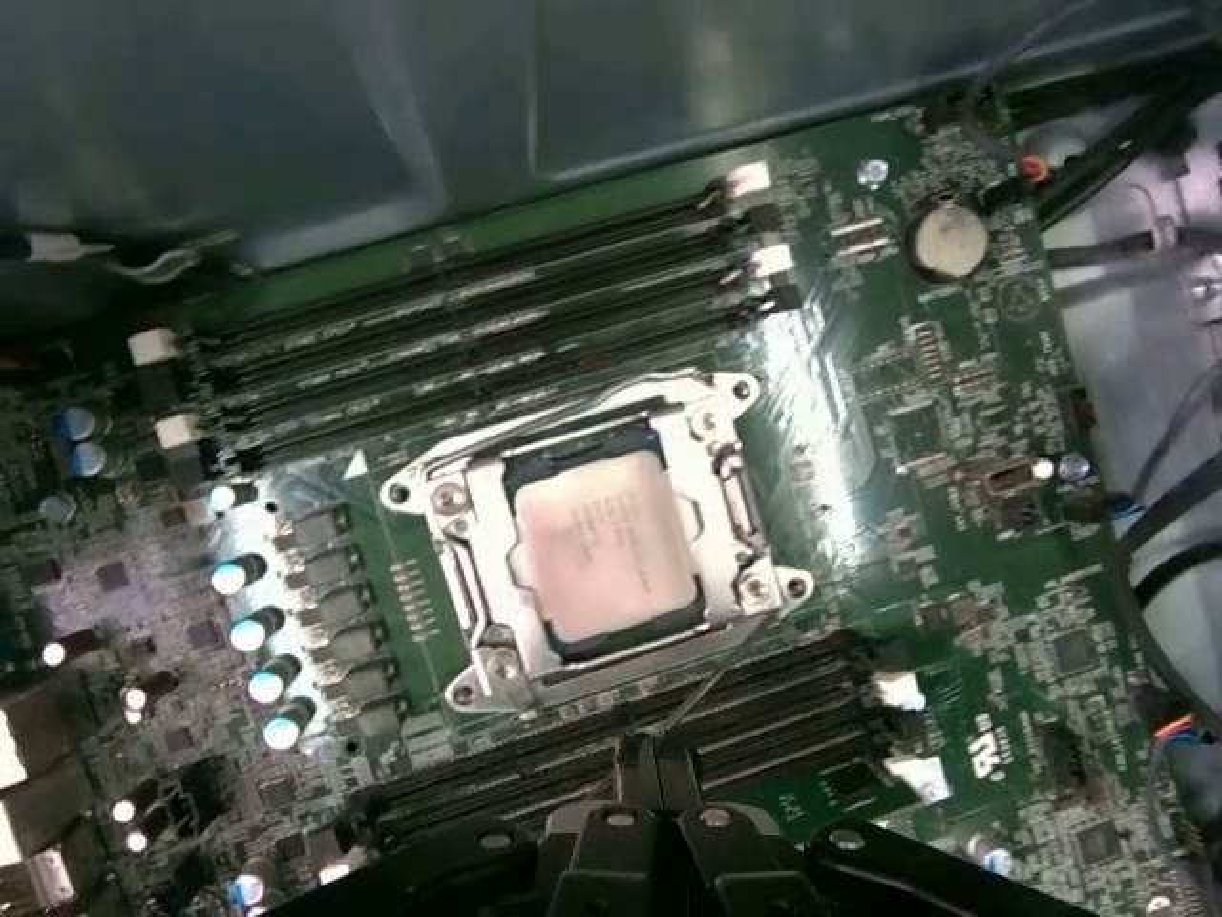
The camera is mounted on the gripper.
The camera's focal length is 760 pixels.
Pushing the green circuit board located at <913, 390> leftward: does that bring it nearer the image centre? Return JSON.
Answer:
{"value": "yes"}
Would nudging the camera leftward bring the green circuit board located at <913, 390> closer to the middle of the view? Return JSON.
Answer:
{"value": "no"}
